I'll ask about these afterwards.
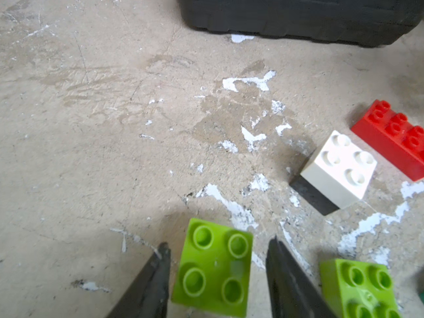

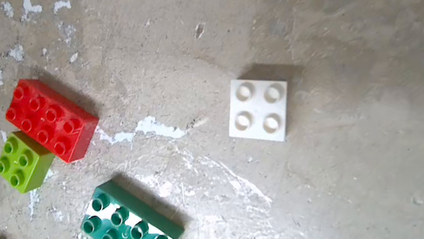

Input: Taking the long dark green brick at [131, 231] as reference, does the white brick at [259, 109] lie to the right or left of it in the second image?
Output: right
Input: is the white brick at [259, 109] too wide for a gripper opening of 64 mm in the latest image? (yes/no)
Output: no
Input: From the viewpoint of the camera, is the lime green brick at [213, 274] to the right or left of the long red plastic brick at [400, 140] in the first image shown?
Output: left
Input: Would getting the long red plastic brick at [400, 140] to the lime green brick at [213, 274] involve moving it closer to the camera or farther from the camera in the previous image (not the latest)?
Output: closer
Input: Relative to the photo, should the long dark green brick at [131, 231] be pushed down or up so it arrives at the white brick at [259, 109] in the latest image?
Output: up
